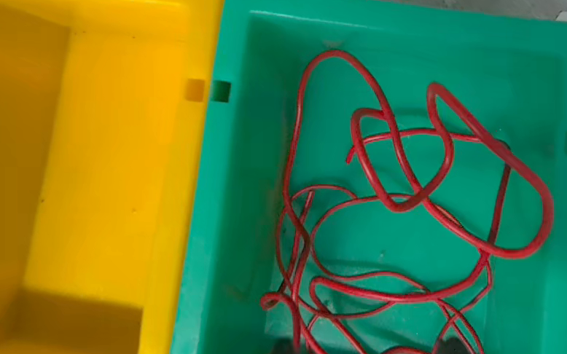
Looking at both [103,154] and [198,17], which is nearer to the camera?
[198,17]

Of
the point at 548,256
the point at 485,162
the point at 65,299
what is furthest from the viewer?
the point at 65,299

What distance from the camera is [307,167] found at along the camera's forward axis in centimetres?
23.1

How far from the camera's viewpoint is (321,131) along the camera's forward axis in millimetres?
228

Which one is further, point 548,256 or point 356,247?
point 356,247

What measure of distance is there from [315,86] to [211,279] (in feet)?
0.322

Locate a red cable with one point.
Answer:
[541,202]

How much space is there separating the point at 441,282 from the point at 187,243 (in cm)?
11.4

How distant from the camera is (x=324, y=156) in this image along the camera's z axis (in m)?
0.228

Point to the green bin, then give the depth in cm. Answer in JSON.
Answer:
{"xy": [401, 17], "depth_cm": 14.5}

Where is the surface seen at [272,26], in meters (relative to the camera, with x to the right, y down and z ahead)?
(-0.003, -0.049, 0.167)

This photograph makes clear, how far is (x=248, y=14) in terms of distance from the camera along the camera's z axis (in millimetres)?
157

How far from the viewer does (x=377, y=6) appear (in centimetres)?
14.7

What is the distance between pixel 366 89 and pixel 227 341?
0.362ft

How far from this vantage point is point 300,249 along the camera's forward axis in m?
0.234

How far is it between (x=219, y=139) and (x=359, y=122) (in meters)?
0.082

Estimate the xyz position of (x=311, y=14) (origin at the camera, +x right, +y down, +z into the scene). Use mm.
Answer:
(9, -48, 152)

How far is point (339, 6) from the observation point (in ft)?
0.491

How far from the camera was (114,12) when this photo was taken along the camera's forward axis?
191 mm
